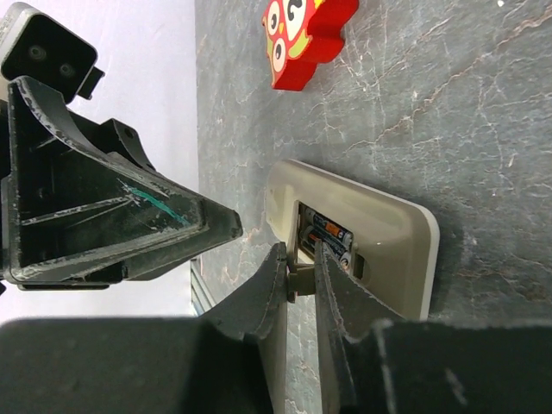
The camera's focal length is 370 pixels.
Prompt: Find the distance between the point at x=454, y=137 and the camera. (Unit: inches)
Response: 4.7 inches

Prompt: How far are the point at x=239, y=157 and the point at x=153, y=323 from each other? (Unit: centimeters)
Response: 32.0 centimeters

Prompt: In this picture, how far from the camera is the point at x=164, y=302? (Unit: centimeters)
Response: 64.7 centimeters

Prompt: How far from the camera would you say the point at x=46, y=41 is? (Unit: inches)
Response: 8.8 inches

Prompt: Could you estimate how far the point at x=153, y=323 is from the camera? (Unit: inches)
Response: 1.4 inches

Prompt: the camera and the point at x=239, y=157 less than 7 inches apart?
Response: no

